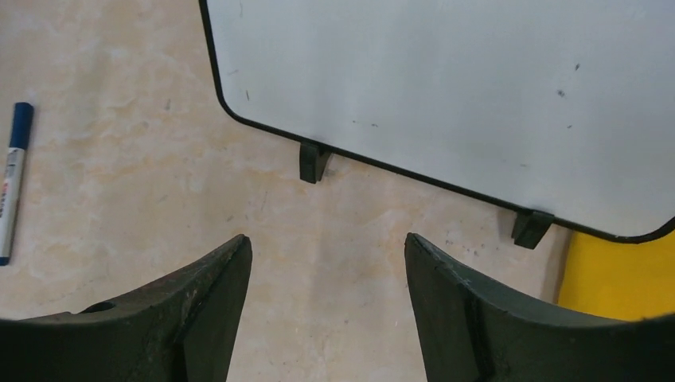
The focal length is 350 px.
Name the horizontal direction in the image that the marker located at (21, 122) should be moved to align with the gripper.
right
If the robot picked up the whiteboard located at (505, 97), which horizontal direction would it need to carry it to reach the marker located at (21, 122)?
left
If the marker located at (21, 122) stays put, does the whiteboard located at (505, 97) need a nudge closer to the camera or farther from the camera to meet it?
farther
